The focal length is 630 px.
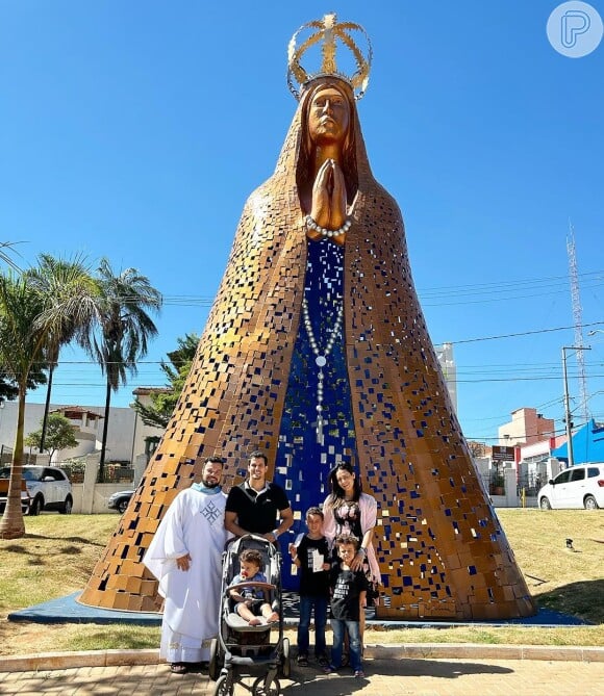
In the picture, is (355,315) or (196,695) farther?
(355,315)

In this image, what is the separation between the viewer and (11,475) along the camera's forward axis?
39.4 ft

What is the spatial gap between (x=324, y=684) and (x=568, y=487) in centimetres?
1618

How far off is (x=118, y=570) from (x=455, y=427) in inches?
164

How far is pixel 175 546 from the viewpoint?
4852 mm

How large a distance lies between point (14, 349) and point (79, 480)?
13.4m

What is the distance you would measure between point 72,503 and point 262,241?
45.4 ft

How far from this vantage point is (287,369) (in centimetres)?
755

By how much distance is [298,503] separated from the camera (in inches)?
301

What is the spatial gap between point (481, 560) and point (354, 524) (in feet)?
7.61

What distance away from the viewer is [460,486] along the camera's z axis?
704 centimetres

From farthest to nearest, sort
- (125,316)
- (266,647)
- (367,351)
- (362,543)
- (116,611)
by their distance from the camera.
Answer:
(125,316)
(367,351)
(116,611)
(362,543)
(266,647)

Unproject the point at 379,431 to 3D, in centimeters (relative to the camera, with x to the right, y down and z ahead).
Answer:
(89, 96, 722)

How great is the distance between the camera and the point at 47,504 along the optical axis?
712 inches

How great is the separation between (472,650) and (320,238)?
5.20 metres

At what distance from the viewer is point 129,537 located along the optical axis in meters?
6.69

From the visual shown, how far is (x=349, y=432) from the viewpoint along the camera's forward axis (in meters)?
8.21

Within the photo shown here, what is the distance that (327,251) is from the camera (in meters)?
8.52

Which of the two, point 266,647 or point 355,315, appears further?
point 355,315

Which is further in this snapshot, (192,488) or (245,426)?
(245,426)

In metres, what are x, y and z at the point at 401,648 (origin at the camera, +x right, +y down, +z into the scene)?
(0.83, 2.51, 5.24)

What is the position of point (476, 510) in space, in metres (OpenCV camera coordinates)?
(1.94, 1.81, 6.97)

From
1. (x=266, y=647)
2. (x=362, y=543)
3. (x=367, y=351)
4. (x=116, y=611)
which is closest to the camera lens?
(x=266, y=647)
